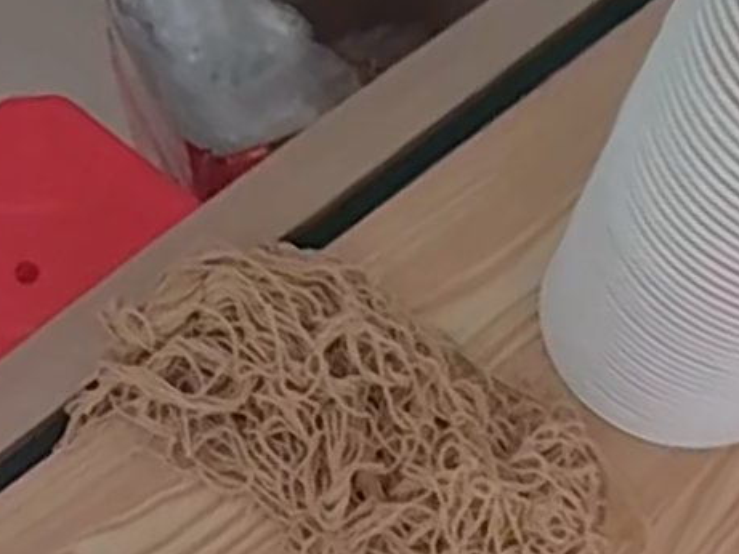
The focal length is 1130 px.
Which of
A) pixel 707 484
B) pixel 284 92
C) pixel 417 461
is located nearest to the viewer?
pixel 417 461

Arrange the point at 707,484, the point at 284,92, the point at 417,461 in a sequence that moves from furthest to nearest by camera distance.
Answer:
the point at 284,92, the point at 707,484, the point at 417,461

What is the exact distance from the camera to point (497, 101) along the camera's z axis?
2.535 feet

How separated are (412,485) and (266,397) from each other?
9.4 cm

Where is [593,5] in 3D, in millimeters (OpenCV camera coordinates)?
(152, -186, 817)

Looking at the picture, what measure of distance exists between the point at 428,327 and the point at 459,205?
0.305 feet

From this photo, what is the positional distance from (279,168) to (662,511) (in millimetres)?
317

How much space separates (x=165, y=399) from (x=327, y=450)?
0.316 feet

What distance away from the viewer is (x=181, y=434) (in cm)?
63.6

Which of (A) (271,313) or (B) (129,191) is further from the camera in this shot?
(B) (129,191)

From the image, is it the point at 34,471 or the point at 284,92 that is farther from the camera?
the point at 284,92

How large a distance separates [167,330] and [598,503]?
0.260 metres

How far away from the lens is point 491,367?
67.5 centimetres

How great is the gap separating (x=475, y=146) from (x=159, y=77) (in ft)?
1.260

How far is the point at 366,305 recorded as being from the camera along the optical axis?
0.644 meters

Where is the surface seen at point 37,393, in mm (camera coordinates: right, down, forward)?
(-201, 70, 662)

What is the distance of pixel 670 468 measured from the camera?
662mm

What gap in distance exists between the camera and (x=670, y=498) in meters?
0.655

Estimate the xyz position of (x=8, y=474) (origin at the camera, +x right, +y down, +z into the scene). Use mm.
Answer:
(-213, 116, 641)

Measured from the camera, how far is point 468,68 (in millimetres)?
784

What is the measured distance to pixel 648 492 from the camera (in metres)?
0.654

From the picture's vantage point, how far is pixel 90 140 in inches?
39.35

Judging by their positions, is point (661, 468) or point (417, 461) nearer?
point (417, 461)
